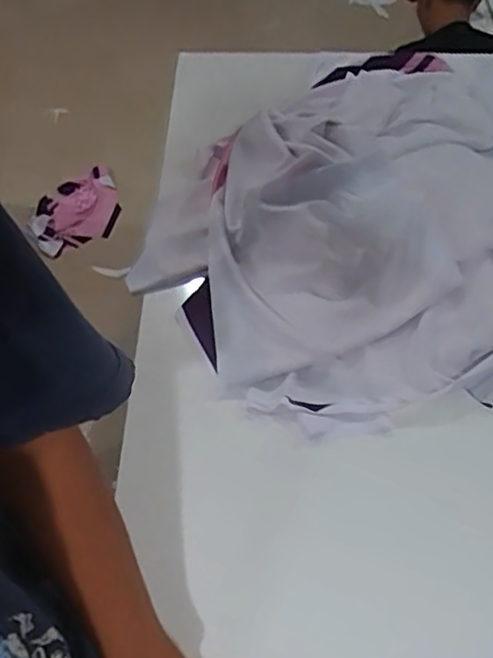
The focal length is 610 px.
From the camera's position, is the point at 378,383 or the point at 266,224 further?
the point at 266,224

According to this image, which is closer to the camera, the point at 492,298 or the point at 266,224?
the point at 492,298

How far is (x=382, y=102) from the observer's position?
95.4 cm

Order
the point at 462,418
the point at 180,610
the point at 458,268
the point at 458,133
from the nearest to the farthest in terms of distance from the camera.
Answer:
the point at 180,610
the point at 462,418
the point at 458,268
the point at 458,133

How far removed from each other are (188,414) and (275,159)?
0.357m

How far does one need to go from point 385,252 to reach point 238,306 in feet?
0.619

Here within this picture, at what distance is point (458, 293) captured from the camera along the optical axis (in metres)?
0.723

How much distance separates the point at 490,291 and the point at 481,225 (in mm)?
101

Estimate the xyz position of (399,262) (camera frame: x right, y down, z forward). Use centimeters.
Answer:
(18.3, -7.8, 73.7)

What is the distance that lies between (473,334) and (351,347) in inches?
5.44

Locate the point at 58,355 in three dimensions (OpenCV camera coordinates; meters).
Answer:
(-0.106, 0.016, 0.355)

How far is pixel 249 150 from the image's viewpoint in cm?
88.3

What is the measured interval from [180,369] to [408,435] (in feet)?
0.891

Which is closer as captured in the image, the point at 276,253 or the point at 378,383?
the point at 378,383

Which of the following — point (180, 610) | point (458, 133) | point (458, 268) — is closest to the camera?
point (180, 610)

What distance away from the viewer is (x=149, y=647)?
464mm

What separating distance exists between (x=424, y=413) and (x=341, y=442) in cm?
9.7

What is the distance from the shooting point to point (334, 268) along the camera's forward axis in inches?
29.56

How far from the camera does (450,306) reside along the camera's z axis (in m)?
0.720

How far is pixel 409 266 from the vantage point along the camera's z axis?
2.411 ft

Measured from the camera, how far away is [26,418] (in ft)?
1.211

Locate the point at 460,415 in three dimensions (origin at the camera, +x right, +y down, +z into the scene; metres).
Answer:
(0.234, 0.094, 0.655)

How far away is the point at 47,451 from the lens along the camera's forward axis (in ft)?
1.384
